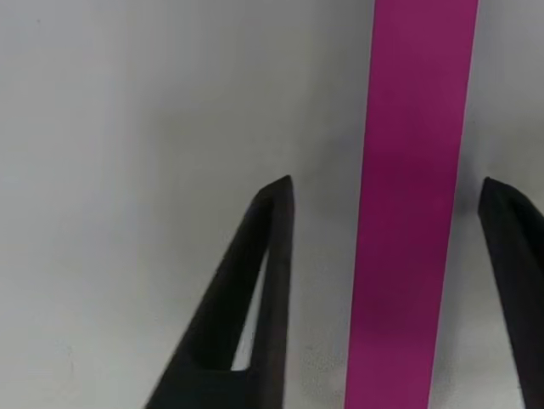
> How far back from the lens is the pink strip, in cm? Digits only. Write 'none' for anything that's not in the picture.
10.6
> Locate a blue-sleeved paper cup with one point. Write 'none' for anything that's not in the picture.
none
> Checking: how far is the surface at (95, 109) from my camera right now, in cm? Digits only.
14.0
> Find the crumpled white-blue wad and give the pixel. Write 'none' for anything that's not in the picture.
none
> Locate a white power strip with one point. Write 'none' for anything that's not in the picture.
none
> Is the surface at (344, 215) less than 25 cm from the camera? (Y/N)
Y
